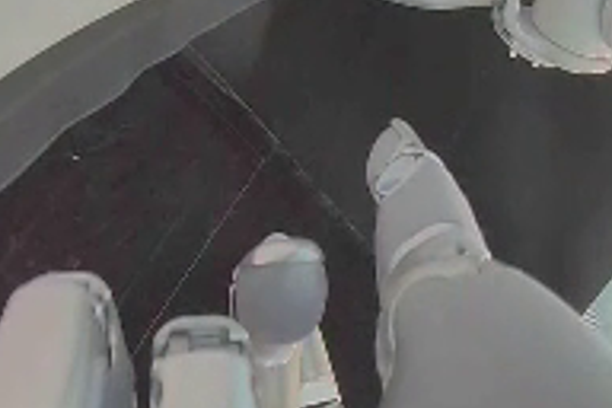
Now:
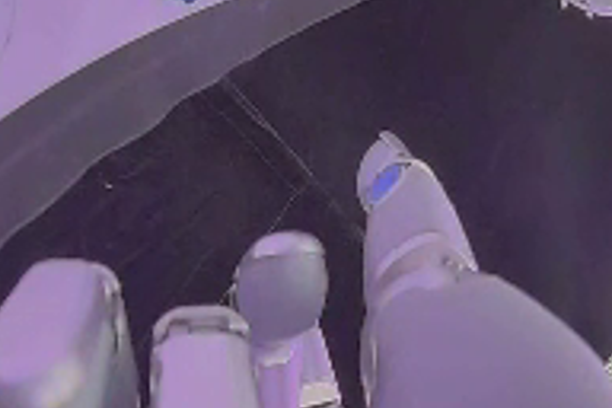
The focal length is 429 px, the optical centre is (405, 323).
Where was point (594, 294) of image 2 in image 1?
[563, 258]
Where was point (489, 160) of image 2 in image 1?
[454, 126]
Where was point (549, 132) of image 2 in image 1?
[514, 98]
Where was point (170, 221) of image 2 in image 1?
[139, 190]
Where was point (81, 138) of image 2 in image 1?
[50, 110]
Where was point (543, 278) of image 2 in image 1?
[508, 242]
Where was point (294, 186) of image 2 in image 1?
[262, 153]
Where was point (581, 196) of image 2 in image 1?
[546, 161]
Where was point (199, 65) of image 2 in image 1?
[161, 37]
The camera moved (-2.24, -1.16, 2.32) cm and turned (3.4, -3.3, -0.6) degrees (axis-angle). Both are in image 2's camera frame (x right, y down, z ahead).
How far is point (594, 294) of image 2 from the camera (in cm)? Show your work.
In image 1: (563, 258)
Lens distortion: too large to triangulate
Depth by eye ~ 125.9 cm
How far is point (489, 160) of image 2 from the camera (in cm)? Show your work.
In image 1: (454, 126)
Lens distortion: too large to triangulate
Depth by eye ~ 108.8 cm
